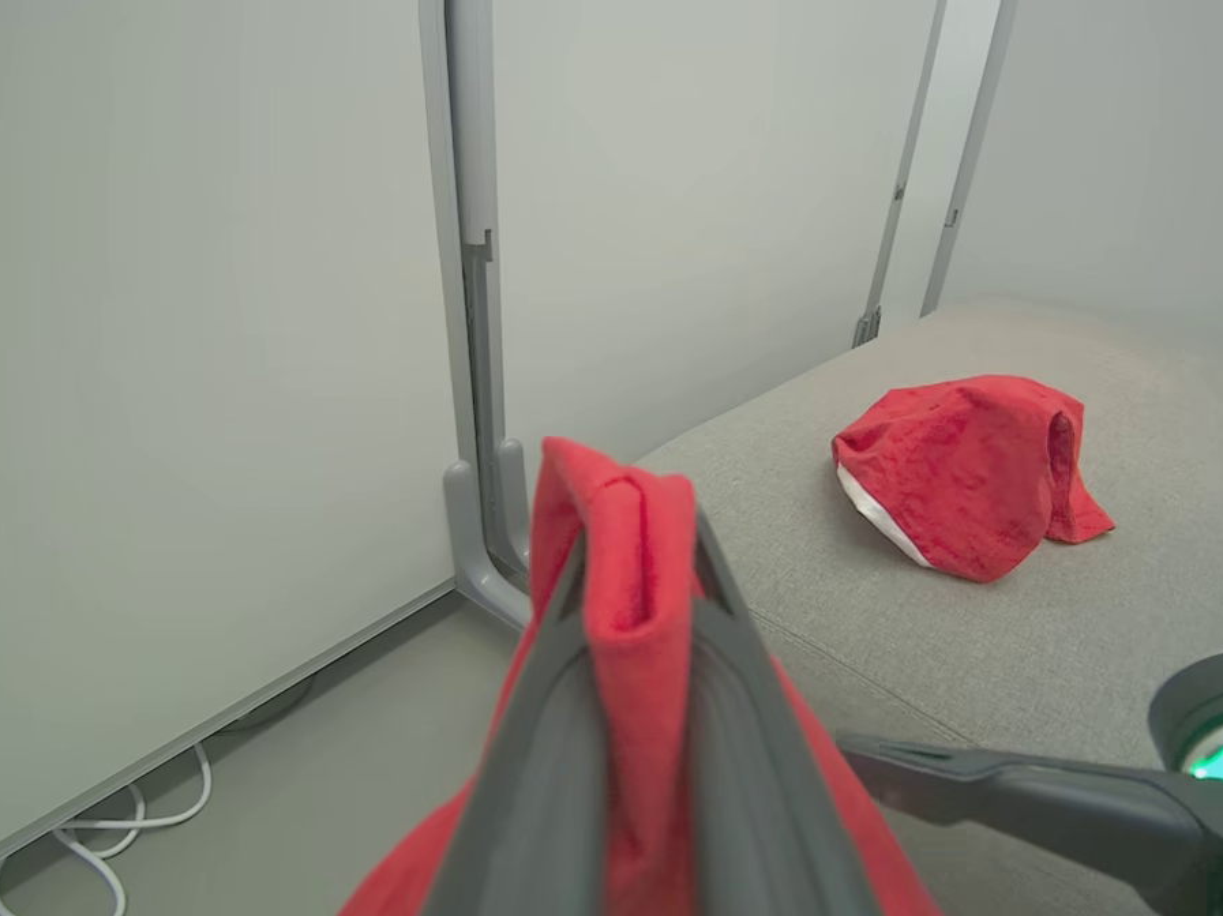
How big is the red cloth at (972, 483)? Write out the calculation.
Real size: about 14.1 cm
Edges: (945, 382), (997, 578)
Apparent size = sqrt((997 - 945)^2 + (578 - 382)^2) = 203 px
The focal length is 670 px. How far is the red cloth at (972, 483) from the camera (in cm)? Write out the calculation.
Depth = focal length * real size / apparent size = 670 * 14.1 / 203 = 46.5 cm
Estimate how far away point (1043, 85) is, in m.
1.149
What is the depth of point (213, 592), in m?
0.614
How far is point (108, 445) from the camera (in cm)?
50.5
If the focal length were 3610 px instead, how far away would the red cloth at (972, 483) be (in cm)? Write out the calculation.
Depth = focal length * real size / apparent size = 3610 * 14.1 / 203 = 250.7 cm
